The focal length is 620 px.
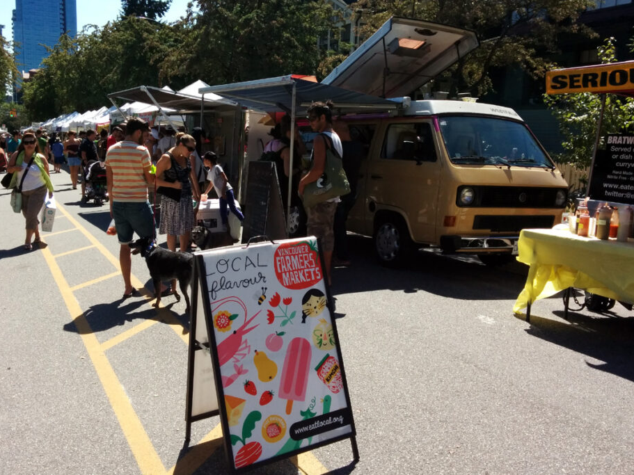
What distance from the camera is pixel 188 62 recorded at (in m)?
22.0

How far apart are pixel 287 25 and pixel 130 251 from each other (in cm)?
1724

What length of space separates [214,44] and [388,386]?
18587 millimetres

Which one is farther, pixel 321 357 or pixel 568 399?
pixel 568 399

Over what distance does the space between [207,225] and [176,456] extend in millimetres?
4828

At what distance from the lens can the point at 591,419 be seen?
4133mm

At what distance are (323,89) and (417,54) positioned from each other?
2.72 m

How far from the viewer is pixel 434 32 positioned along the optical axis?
29.7 ft

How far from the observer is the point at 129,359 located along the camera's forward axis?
502 centimetres

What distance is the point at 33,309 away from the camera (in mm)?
6367

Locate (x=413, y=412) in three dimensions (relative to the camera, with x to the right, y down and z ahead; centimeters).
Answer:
(65, 118, 414)

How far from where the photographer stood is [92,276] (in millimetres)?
7922

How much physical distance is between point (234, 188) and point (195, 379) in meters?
10.8

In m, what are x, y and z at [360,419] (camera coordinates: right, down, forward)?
(0.29, 1.19, 4.04)

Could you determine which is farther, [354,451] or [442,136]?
[442,136]

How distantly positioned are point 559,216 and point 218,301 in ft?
20.6

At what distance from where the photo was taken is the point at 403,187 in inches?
321

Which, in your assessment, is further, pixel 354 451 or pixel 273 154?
pixel 273 154

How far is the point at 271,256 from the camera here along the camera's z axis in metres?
3.46

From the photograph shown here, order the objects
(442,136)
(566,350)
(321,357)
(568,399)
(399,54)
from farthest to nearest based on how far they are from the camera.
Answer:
1. (399,54)
2. (442,136)
3. (566,350)
4. (568,399)
5. (321,357)

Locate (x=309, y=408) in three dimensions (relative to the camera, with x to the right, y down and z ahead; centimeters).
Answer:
(-4, 95, 341)

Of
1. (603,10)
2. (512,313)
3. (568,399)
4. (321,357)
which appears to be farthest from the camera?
(603,10)

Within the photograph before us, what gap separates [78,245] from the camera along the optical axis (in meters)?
10.1
